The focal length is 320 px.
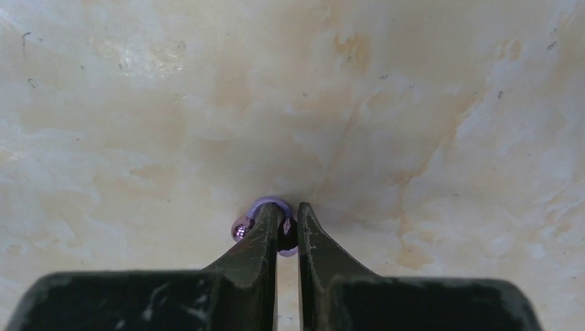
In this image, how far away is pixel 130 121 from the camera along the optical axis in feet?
0.431

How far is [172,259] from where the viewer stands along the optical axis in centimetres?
17.1

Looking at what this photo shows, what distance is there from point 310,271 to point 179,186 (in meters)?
0.092

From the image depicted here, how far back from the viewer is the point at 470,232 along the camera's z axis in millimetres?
157

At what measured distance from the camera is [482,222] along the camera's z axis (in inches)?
6.06

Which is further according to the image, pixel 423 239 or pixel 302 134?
pixel 423 239

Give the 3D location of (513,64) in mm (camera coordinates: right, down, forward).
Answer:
(83, -38, 116)

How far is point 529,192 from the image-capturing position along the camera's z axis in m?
0.145

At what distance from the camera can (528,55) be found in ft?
0.375

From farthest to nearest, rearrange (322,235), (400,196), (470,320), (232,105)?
(400,196) → (232,105) → (322,235) → (470,320)

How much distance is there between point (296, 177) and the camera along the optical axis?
0.470 ft

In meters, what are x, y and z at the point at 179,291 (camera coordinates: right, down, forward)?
(-0.012, 0.013, 0.032)

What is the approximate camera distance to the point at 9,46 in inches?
4.62

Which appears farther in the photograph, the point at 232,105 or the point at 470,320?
the point at 232,105

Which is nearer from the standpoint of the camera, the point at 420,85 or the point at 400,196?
the point at 420,85

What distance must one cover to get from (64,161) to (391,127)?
14.3 centimetres

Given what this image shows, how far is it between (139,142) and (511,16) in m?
0.150

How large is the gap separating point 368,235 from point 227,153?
0.081 meters

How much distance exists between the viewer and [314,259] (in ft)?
0.274

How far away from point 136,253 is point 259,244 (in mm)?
107

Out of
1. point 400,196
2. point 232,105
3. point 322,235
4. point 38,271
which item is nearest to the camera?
point 322,235

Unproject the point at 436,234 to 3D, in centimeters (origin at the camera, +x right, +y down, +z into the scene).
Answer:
(7.3, 3.5, 15.9)

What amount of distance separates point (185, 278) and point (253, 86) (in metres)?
0.099
